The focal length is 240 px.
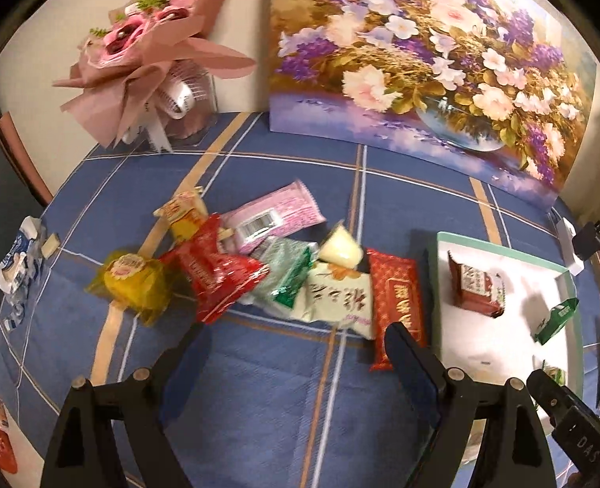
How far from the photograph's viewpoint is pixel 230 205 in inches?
11.24

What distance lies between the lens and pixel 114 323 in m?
0.195

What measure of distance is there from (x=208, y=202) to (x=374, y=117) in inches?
10.78

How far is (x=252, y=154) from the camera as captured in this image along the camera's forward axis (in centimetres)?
34.5

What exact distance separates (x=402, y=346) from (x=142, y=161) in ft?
1.529

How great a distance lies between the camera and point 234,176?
1.039ft

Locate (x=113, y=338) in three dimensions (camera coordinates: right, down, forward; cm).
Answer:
(-20.0, 9.7, 18.6)

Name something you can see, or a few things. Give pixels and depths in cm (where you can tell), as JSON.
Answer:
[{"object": "tray", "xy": [440, 272]}, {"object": "green-white pack", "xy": [284, 274], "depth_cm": 19.3}, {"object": "red bag", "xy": [215, 272], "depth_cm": 17.6}, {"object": "yellow pack", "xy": [134, 280], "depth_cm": 18.3}, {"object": "pink pack", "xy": [270, 219], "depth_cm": 23.1}, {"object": "pink bouquet", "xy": [148, 63]}]

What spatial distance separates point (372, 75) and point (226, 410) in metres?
0.437

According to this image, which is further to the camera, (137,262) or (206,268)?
(137,262)

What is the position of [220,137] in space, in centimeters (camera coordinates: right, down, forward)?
(-13.8, -18.7, 38.0)

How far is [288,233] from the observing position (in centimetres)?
24.6

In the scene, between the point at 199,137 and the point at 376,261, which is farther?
the point at 199,137

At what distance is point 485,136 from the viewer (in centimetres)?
28.0

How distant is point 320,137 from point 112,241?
354 mm

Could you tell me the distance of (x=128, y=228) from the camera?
0.269m

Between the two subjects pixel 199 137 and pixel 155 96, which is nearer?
pixel 155 96

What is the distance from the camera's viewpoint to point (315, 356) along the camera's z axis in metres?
0.190
